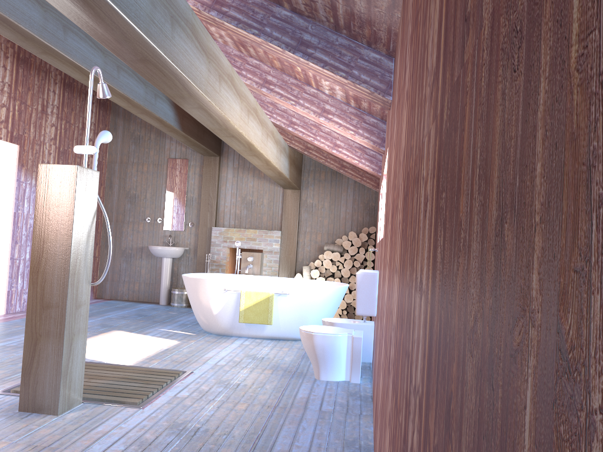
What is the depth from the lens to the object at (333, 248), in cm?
799.5
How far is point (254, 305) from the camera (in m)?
5.69
